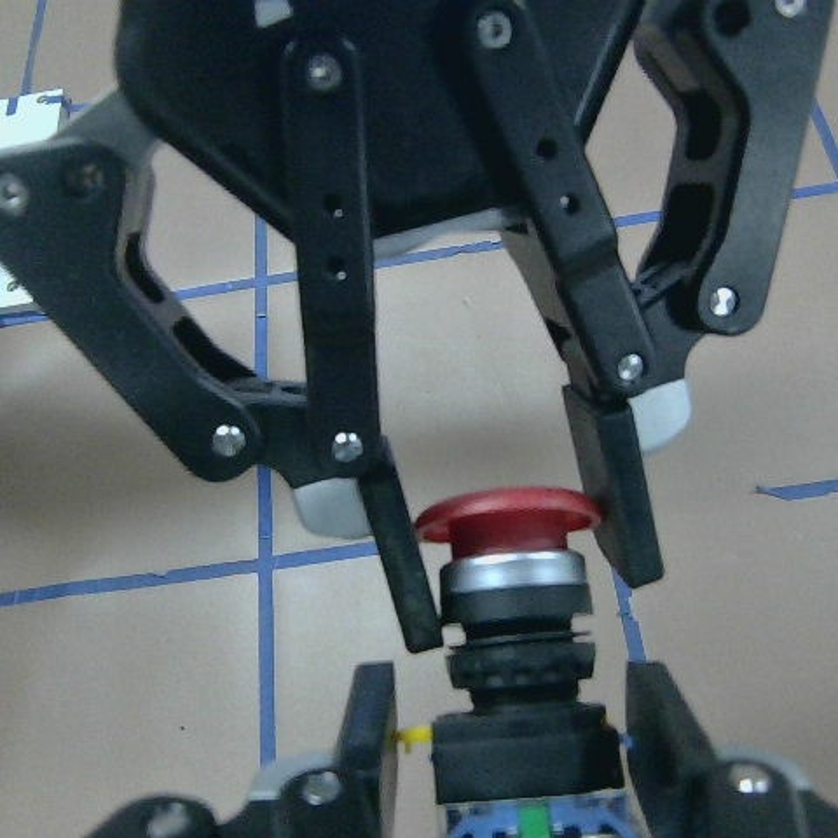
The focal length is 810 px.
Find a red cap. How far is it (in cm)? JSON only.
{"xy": [526, 519], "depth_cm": 15.3}
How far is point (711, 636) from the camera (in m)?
0.511
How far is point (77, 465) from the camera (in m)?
0.621
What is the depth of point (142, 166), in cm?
13.0
